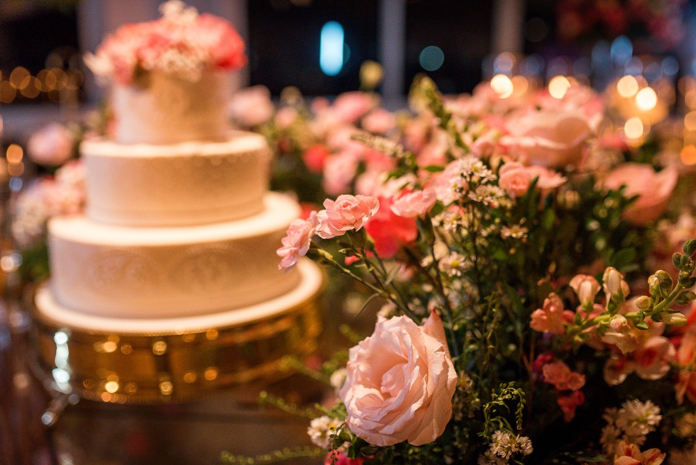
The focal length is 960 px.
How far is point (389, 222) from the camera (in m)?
0.760
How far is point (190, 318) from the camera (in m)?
1.074
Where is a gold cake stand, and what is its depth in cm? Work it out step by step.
Location: (170, 355)
Endpoints: (37, 368), (317, 341)
Apparent size = √((317 - 37)² + (368 - 341)²) = 281 px
True size ≈ 30.1 cm
Distance from the camera = focal length × true size / apparent size = 960 × 30.1 / 281 = 102.8 cm
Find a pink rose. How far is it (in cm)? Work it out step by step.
Location: (400, 383)
Endpoints: (382, 445), (431, 313)
Apparent size = √((431 - 382)² + (445 - 313)²) = 141 px
True size ≈ 9.9 cm
Distance from the camera = focal length × true size / apparent size = 960 × 9.9 / 141 = 67.4 cm
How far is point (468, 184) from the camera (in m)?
0.732
